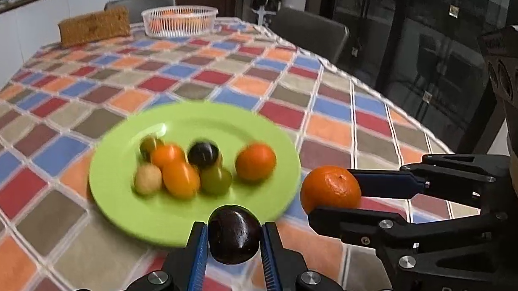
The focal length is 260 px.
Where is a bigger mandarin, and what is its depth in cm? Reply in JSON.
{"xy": [256, 162], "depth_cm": 24.2}
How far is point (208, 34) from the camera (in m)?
0.764
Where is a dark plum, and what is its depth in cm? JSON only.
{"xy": [235, 234], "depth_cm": 11.3}
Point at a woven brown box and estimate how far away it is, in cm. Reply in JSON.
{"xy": [95, 26], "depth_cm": 69.0}
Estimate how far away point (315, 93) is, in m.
0.459
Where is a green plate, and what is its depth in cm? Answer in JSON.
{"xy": [119, 190], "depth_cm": 22.6}
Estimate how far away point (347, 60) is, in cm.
163.4
